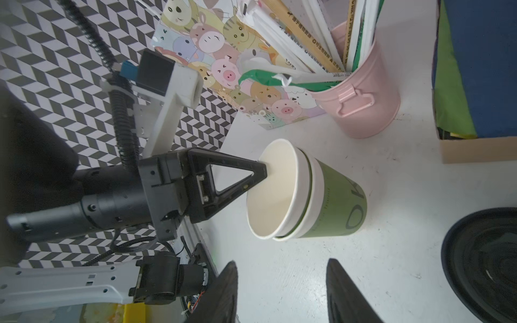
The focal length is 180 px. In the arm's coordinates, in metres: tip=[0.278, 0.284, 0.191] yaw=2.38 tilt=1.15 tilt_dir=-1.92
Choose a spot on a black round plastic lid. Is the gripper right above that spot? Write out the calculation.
Black round plastic lid: pixel (480, 241)
Where the gripper would land: (373, 275)
Gap right in the picture ~ 0.095 m
Gap up in the picture ~ 0.024 m
Picture right, in the arm's axes = (cos(yaw), sin(yaw)) = (cos(2.38), sin(2.38)) = (-0.724, 0.690)
Picture up, in the arm's axes = (-sin(yaw), cos(yaw)) = (-0.690, -0.724)
Move = gap right * picture right + gap up * picture up = 0.095 * (-0.724, 0.690) + 0.024 * (-0.690, -0.724) = (-0.085, 0.048) m
Goal = tip + move = (0.278, 0.284) + (-0.085, 0.048) = (0.193, 0.332) m
Distance to move = sqrt((-0.085)**2 + 0.048**2) = 0.098 m
Lined up (within 0.02 m)? 0.098 >= 0.02, so no
